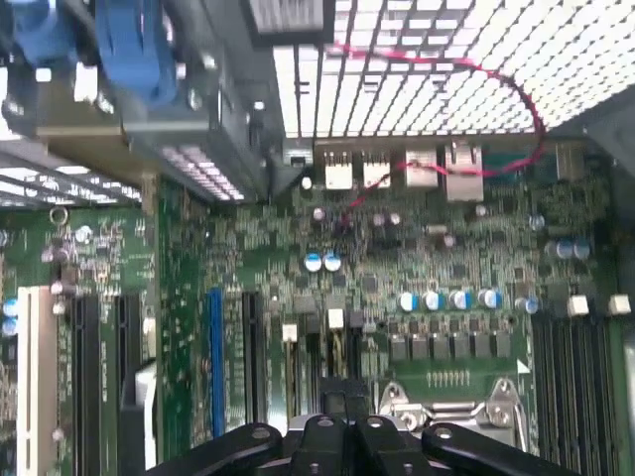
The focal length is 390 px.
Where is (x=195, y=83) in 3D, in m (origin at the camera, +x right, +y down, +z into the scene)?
(-0.027, -0.036, 0.087)

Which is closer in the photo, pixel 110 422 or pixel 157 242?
pixel 157 242

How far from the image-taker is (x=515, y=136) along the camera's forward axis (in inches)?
6.55

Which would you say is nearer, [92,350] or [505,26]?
[505,26]

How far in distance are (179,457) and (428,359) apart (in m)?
0.14

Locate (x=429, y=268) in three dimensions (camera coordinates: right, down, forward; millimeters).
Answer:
(57, 12, 197)

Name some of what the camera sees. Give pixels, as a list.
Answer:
- thin red wire (537, 120)

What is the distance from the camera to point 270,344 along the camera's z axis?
0.19m

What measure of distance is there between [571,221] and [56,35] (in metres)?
0.22

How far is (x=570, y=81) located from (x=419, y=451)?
0.12 m

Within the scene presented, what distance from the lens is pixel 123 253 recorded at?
0.639 feet

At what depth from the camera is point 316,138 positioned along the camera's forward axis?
0.16 metres

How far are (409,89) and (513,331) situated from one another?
139 mm

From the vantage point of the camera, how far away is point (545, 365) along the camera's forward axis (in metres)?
0.19

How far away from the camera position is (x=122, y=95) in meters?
0.09

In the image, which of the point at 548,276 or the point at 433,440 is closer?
the point at 433,440

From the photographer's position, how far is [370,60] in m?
0.10

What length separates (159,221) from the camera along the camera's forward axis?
0.416 ft
